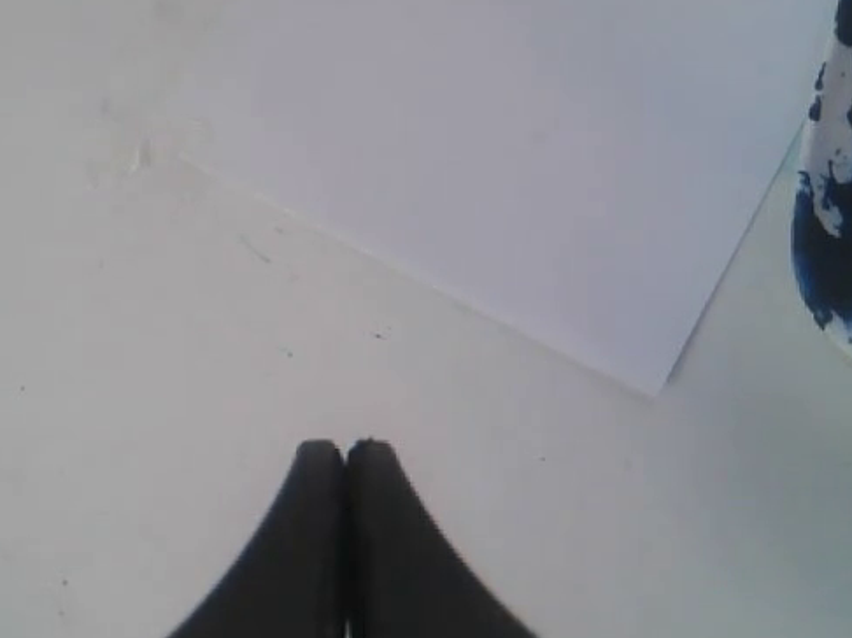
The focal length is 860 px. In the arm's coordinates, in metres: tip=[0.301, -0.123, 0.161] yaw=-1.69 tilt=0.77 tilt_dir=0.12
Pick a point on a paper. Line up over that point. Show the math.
Paper: pixel (535, 95)
Where the gripper would land: (450, 570)
Gap right in the image ≈ 0.038 m
Gap up in the image ≈ 0.159 m
Image right, in the arm's axes = (cos(yaw), sin(yaw)) = (cos(-1.69), sin(-1.69)) = (-0.119, -0.993)
Image up, in the arm's axes = (-sin(yaw), cos(yaw)) = (0.993, -0.119)
Move = gap right * image right + gap up * image up = 0.038 * (-0.119, -0.993) + 0.159 * (0.993, -0.119) = (0.153, -0.057) m
Goal = tip + move = (0.301, -0.123) + (0.153, -0.057) = (0.454, -0.180) m
Distance to move = sqrt(0.153^2 + (-0.057)^2) = 0.163 m
Lined up already (within 0.02 m)? 0.163 >= 0.02, so no
